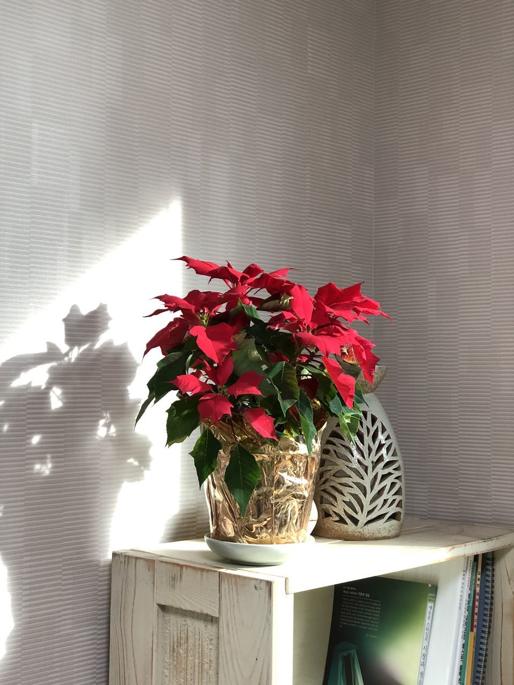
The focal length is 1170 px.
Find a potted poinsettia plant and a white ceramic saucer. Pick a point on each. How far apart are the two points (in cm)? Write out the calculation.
Potted poinsettia plant: pixel (259, 389), depth: about 159.7 cm
White ceramic saucer: pixel (256, 550), depth: about 166.3 cm
Difference across the image: about 23.1 cm
Depth difference = 166.3 - 159.7 = 6.6 cm
Distance = sqrt(difference across the image^2 + depth difference^2) = sqrt(23.1^2 + 6.6^2) = 24.0 cm
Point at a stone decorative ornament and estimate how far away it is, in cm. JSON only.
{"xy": [362, 478], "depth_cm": 195.2}
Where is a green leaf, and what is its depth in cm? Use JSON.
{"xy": [242, 476], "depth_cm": 160.5}
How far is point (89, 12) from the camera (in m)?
1.855
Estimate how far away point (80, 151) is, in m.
1.827
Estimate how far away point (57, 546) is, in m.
1.772
